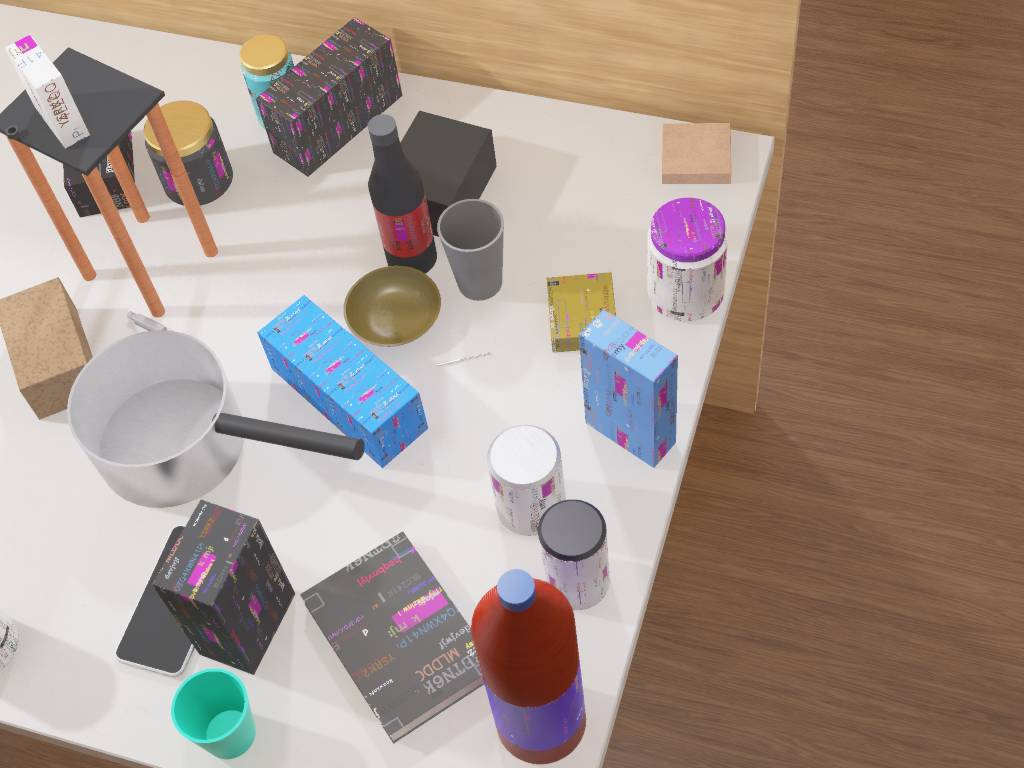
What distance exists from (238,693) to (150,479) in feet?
0.841

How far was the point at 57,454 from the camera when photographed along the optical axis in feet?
5.454

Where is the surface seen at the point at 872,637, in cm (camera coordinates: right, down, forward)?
(52.3, 36.8, 217.2)

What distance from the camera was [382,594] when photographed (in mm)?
1513

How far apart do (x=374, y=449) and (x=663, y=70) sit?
1.942ft

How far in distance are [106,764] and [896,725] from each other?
112.9 centimetres

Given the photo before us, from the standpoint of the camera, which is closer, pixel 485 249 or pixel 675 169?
pixel 485 249

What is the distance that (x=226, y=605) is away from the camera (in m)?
1.390

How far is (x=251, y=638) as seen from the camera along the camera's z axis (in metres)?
1.469

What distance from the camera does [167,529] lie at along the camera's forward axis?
1600mm

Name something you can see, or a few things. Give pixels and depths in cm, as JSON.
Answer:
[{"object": "box", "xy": [576, 306], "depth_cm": 167.8}]

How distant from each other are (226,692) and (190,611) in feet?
0.342

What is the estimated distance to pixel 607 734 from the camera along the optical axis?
1443mm

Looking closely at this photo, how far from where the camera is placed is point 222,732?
1.470m

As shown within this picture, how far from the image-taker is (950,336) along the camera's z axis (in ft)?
7.986

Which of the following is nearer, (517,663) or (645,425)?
(517,663)

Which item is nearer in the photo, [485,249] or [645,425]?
[645,425]

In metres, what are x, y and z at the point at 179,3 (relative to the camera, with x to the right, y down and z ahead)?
(-0.436, -0.499, 1.963)
